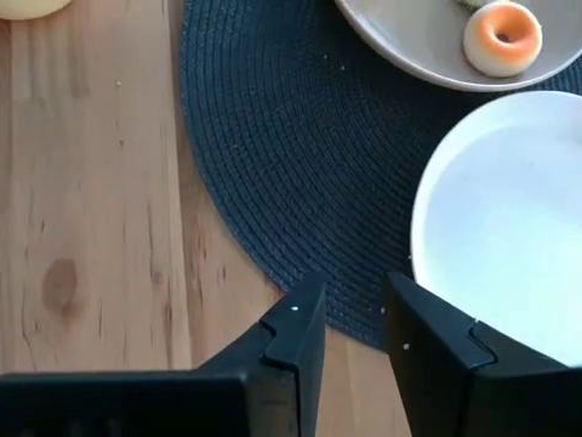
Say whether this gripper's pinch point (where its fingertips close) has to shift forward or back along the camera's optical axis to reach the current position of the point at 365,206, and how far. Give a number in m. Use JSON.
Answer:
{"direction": "forward", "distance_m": 0.130}

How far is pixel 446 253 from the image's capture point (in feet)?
0.768

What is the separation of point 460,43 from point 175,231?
0.706 feet

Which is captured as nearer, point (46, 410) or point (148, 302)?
point (46, 410)

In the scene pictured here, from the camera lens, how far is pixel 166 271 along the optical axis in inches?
8.92

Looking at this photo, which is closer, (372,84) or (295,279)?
(295,279)

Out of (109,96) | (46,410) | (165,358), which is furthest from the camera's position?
(109,96)

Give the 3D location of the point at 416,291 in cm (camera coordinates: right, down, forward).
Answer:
(2.9, 1.7, 8.8)

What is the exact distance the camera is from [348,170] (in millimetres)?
241

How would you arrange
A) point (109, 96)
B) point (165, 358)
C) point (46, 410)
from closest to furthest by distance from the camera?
1. point (46, 410)
2. point (165, 358)
3. point (109, 96)

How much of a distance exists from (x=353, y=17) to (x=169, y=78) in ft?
0.380

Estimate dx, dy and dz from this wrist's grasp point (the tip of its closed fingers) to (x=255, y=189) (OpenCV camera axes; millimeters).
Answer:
(-40, -36, 127)

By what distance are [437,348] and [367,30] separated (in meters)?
0.208

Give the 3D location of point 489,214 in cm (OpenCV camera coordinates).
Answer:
(12.6, -0.3, 24.1)

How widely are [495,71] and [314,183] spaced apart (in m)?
0.133

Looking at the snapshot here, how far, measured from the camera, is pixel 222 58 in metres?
0.246

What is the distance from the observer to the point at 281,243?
0.231 meters

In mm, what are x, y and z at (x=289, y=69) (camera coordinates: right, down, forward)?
(-1, -93, 248)

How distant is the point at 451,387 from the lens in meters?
0.061

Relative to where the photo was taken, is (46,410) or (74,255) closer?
(46,410)

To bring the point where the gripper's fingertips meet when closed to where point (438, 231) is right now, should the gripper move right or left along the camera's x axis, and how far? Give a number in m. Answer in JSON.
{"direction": "right", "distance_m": 0.071}

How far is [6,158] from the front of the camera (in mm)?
230

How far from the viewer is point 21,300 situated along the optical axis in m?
0.219

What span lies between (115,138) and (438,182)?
0.635 ft

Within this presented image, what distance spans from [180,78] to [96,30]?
5.7 centimetres

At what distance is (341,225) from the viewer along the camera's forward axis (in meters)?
0.235

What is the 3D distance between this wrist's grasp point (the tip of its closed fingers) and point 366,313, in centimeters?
12.8
